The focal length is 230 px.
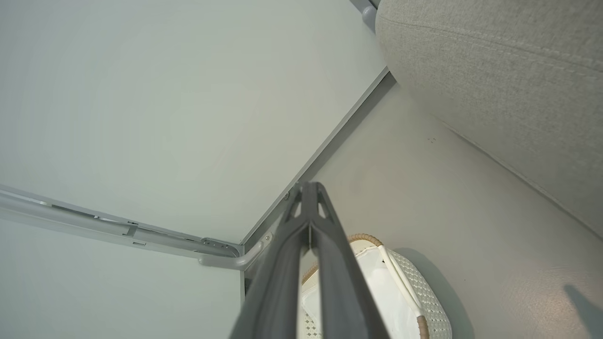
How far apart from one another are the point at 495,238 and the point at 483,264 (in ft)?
0.167

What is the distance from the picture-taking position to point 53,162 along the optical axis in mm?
622

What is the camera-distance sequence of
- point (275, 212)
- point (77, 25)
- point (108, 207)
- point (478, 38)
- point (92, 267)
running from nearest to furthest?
1. point (478, 38)
2. point (77, 25)
3. point (92, 267)
4. point (108, 207)
5. point (275, 212)

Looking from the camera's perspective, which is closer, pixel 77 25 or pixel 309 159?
pixel 77 25

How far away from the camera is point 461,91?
9.51 inches

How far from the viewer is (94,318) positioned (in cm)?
53.9

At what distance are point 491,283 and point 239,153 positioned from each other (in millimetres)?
681

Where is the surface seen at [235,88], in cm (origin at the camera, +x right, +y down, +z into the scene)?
(-17.7, -21.7, 62.7)

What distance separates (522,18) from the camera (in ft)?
0.527

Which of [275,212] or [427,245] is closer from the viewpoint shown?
[427,245]

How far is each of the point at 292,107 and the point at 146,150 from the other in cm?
44.9

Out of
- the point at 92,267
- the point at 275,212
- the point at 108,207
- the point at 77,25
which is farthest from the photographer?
the point at 275,212

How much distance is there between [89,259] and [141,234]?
0.572 feet

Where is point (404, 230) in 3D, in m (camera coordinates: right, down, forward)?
(0.236, 0.142, 0.525)

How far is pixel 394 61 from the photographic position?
354 mm

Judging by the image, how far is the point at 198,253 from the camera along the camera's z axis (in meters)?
0.839

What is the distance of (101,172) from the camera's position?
67.7cm

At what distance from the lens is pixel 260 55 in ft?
1.944

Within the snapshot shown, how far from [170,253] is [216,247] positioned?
20.3cm

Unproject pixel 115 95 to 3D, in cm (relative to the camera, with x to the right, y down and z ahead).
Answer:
(-46.8, -18.4, 56.7)

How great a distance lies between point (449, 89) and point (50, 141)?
90.3 centimetres

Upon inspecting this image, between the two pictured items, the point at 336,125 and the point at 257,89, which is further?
the point at 336,125

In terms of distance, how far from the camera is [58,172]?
641 mm
